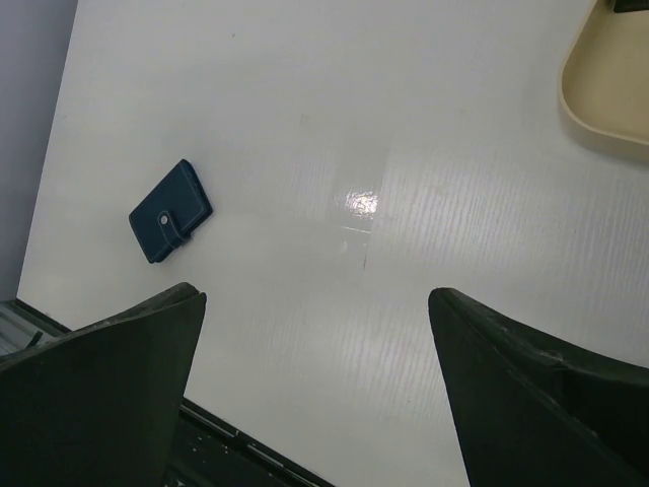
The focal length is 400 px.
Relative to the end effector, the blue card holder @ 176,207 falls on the left.
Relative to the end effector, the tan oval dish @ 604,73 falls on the right.
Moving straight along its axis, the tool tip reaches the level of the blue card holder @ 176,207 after 23 centimeters.
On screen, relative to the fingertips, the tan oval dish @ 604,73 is higher.
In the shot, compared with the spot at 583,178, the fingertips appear lower.
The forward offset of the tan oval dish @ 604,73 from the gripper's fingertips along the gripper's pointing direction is 18 centimeters.
